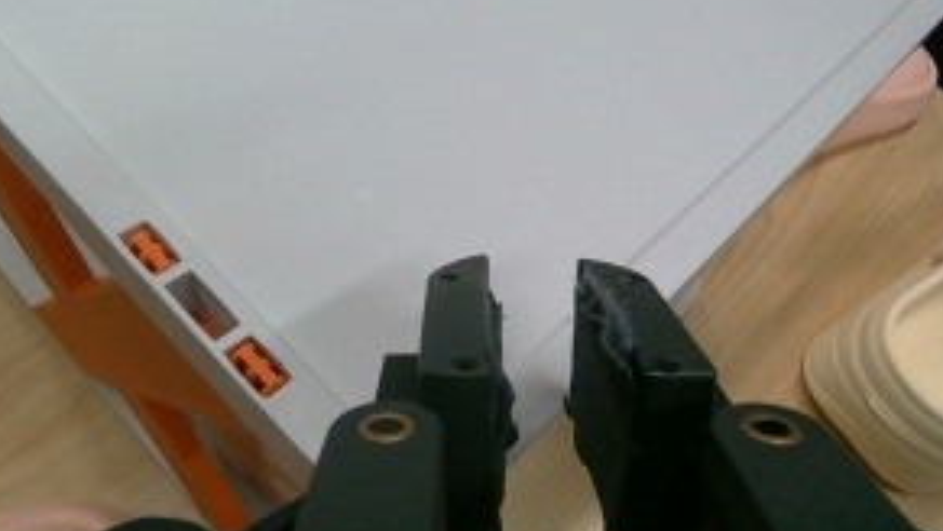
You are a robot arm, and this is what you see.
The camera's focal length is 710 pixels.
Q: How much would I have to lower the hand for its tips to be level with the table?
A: The drop is 17.4cm.
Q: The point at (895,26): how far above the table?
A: Its height is 16.4cm.
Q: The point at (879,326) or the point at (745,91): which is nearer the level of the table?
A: It's the point at (879,326).
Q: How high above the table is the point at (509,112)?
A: Its height is 15.6cm.
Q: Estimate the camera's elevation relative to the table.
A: It's 26.6cm up.
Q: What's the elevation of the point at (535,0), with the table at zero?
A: Its height is 15.9cm.
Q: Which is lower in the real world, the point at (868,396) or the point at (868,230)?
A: The point at (868,230) is lower.
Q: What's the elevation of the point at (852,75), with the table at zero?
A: It's 16.2cm up.
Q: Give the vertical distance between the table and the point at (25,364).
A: It's 0.0cm up.
